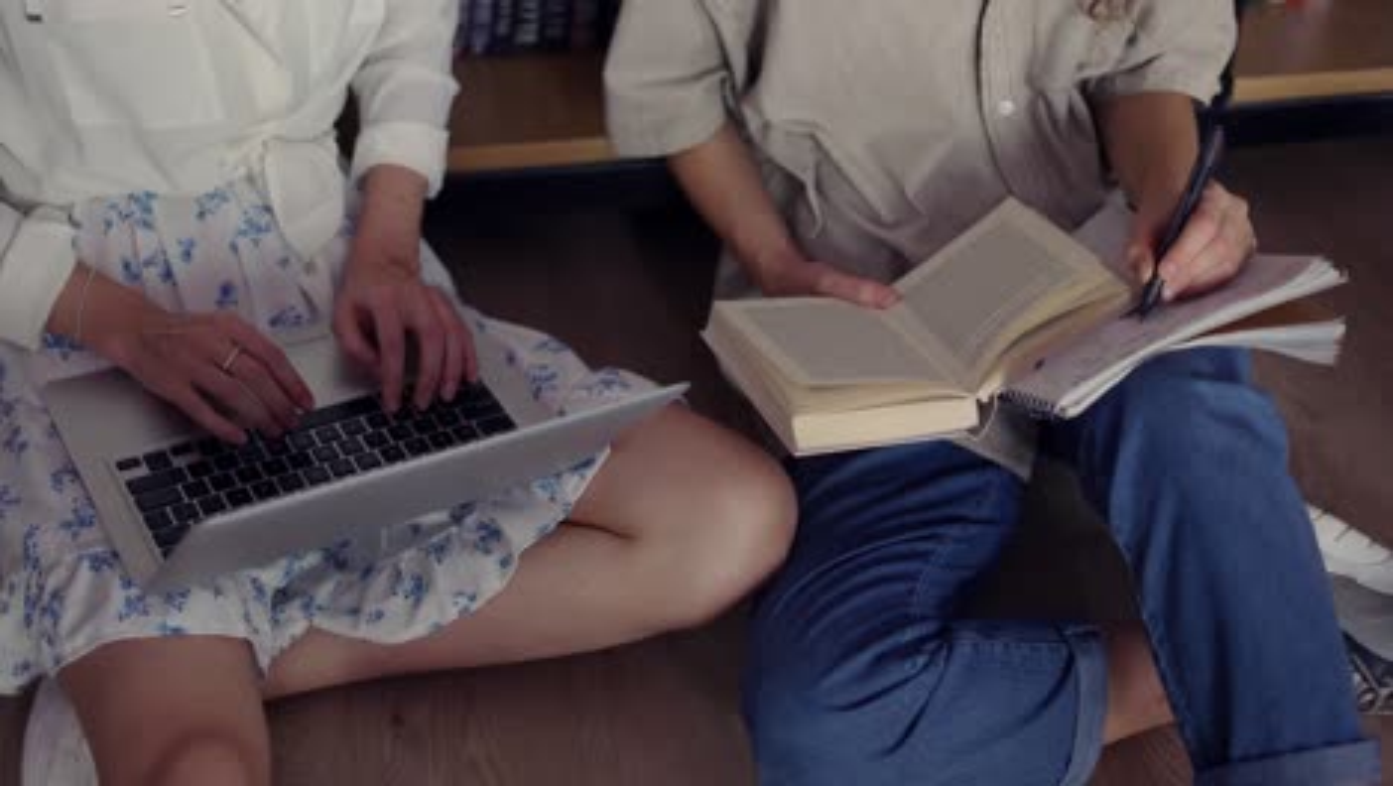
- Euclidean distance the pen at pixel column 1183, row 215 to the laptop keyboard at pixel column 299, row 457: 59 centimeters
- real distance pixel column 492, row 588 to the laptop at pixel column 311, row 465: 17 centimeters
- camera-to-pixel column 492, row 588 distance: 170 centimeters
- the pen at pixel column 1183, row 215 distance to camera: 166 centimeters
